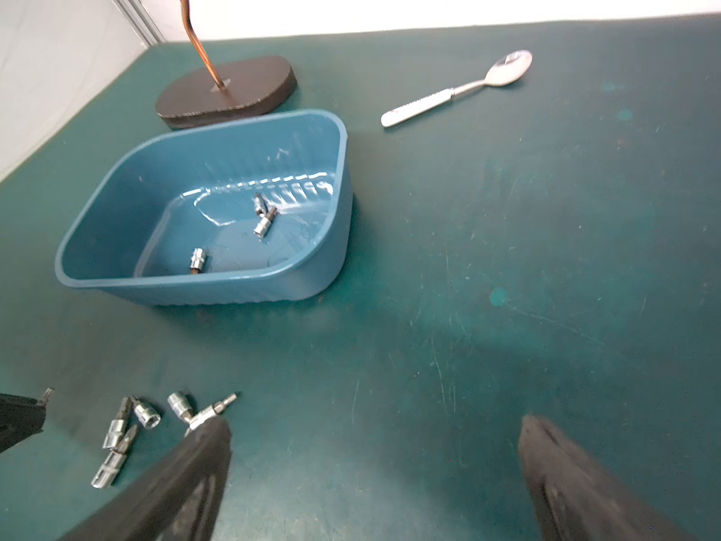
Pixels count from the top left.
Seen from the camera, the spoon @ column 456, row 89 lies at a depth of 14.4 inches.
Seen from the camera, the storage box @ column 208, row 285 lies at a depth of 8.7 inches.
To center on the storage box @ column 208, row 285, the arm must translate left.
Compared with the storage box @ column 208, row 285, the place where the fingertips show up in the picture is lower.
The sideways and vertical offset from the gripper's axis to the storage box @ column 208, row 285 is 4.8 inches to the left and 0.9 inches down.
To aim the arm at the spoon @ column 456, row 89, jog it 4.0 inches to the right and 4.0 inches up.
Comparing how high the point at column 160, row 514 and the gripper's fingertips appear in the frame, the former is lower.
